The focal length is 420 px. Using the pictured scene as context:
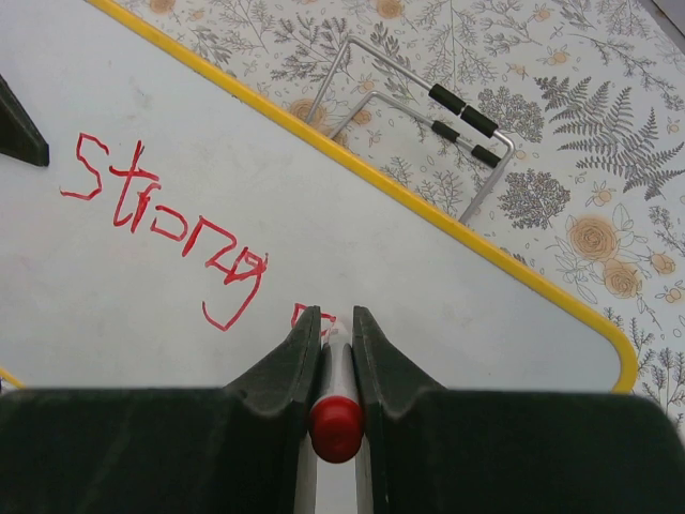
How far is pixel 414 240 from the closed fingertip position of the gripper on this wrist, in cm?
5.3

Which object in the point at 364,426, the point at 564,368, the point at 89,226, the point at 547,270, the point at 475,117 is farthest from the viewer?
the point at 547,270

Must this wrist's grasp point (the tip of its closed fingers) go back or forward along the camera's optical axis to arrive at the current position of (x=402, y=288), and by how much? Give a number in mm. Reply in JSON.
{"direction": "forward", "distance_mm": 39}

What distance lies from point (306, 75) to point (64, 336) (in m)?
0.327

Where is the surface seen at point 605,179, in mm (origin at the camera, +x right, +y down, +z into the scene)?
(236, -74, 374)

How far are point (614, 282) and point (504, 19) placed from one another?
29.2 cm

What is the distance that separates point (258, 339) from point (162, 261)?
66 mm

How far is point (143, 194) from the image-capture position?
0.214 metres

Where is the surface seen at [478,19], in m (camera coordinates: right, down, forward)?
(0.144, -0.256, 0.440)

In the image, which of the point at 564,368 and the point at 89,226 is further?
the point at 89,226

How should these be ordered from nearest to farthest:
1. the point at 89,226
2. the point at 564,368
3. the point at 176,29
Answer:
the point at 564,368 < the point at 89,226 < the point at 176,29

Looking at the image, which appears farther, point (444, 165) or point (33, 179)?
point (444, 165)

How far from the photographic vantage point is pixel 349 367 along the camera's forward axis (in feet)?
0.337

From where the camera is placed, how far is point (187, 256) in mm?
218

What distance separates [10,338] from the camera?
0.916 ft

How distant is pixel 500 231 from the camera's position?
366mm

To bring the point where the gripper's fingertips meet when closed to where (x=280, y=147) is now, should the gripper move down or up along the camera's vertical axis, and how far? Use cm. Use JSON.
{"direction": "up", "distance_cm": 7.0}

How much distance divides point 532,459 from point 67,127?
0.838ft

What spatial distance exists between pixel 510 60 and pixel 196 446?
1.579 ft

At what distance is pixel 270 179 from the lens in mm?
192

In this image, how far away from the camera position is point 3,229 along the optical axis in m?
0.250

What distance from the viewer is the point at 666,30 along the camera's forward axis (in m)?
0.422

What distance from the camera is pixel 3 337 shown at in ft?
0.920

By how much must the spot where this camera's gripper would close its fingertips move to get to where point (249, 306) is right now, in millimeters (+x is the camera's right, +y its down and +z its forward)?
(-46, 4, 67)

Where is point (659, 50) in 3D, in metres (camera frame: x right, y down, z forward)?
(0.314, -0.209, 0.412)

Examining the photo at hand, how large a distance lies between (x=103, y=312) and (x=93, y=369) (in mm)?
45

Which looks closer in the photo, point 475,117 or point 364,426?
point 364,426
